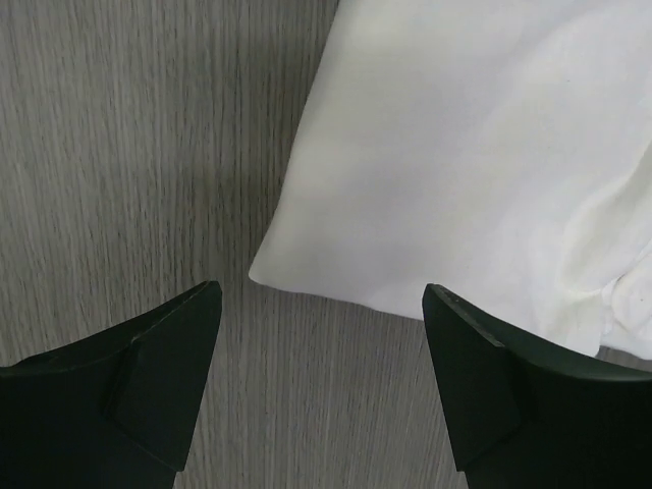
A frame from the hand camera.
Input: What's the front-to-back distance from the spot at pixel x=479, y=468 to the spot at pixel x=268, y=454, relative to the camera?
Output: About 13.1 cm
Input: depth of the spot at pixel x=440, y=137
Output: About 17.5 cm
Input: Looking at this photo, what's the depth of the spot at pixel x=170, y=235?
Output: About 17.5 cm
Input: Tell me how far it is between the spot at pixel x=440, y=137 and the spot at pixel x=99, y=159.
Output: About 14.3 cm
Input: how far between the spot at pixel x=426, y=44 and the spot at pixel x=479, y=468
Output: About 14.6 cm
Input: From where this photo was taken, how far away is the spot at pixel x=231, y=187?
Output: About 17.5 cm
